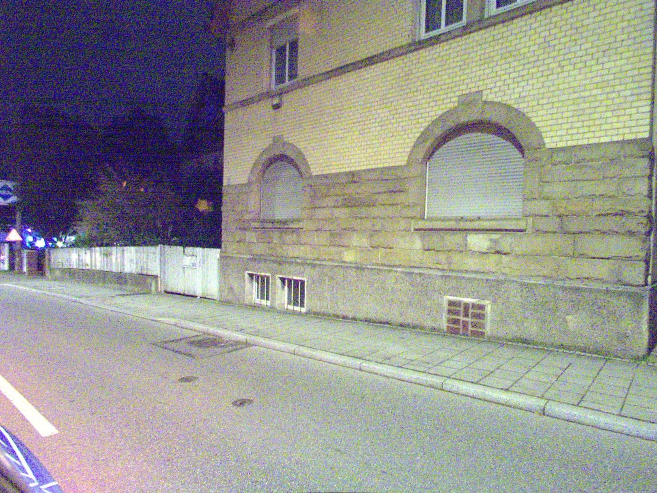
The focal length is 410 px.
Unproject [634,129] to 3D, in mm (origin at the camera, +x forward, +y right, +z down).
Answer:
(4905, 3745, -1395)

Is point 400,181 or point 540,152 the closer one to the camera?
point 540,152

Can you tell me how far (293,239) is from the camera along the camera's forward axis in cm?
906

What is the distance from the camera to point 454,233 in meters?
6.50

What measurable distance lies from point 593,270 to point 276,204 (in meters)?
6.72

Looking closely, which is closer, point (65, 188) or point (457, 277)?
point (457, 277)

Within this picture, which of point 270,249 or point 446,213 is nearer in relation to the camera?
point 446,213

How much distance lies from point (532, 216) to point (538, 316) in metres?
1.36

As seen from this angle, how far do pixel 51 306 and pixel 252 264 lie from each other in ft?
20.0

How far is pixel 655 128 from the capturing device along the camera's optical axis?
15.9 feet

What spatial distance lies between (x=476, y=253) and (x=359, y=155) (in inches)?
117

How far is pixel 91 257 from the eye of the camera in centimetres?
1781

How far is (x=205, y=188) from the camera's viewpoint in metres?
25.5

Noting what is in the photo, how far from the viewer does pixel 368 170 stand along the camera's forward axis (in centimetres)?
767

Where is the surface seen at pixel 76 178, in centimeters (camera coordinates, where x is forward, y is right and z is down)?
(2951, -1784, -466)

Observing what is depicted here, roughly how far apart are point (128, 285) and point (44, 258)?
1538 cm

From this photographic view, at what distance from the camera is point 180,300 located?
11.8 meters

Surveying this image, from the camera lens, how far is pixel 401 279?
711cm

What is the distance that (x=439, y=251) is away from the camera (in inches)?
263

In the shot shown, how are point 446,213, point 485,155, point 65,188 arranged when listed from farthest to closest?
point 65,188, point 446,213, point 485,155

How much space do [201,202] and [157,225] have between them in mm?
7527

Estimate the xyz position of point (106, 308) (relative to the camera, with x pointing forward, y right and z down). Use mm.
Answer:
(10846, -5756, 1570)

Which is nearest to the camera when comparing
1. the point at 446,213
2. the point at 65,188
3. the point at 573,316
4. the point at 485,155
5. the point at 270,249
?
the point at 573,316
